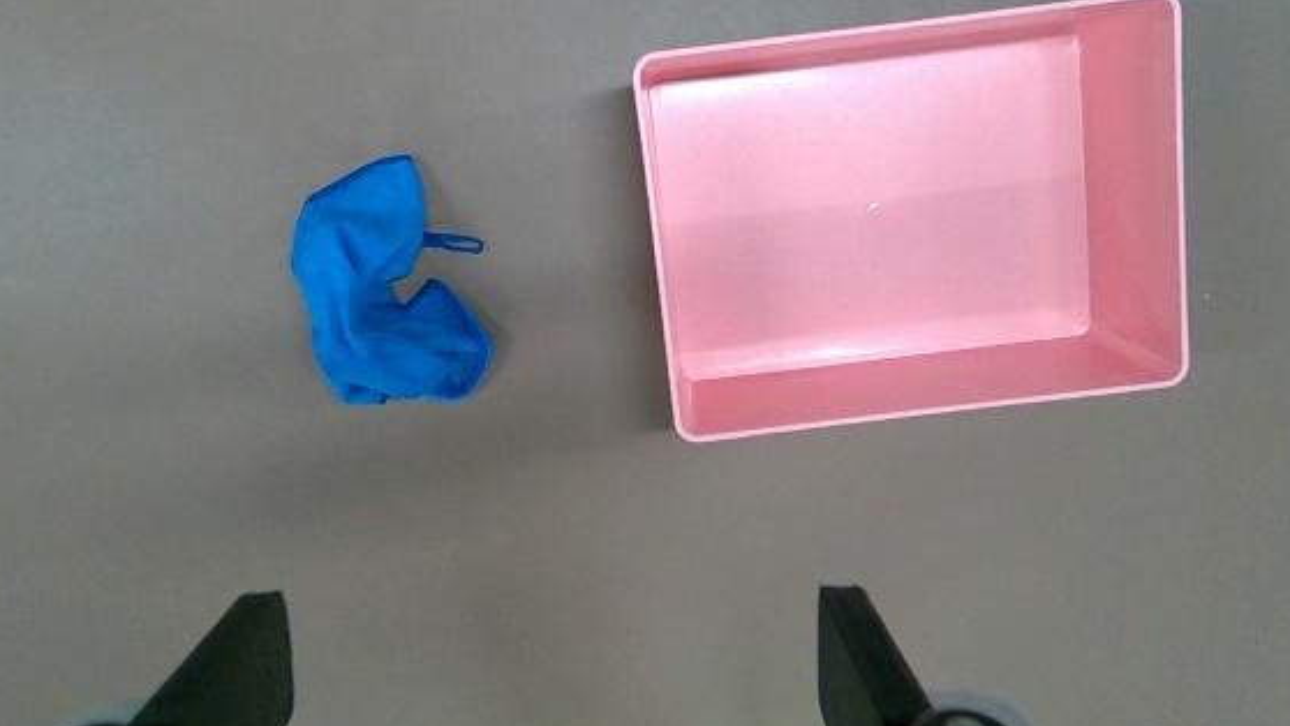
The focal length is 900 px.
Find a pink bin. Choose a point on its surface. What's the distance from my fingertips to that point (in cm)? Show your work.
Where the fingertips would meet: at (554, 604), depth ≈ 16.4 cm
Pink bin: at (923, 216), depth ≈ 63.3 cm
Ahead = object depth - fingertip depth = 63.3 - 16.4 = 46.9 cm
Right of the fingertips ≈ 23.0 cm
Down from the fingertips ≈ -10.4 cm
Distance = √(ahead² + right² + down²) = √(46.9² + 23.0² + (-10.4)²) = 53.3 cm
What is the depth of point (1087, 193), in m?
0.627
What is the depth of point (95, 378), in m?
0.668
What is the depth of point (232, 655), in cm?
12.8
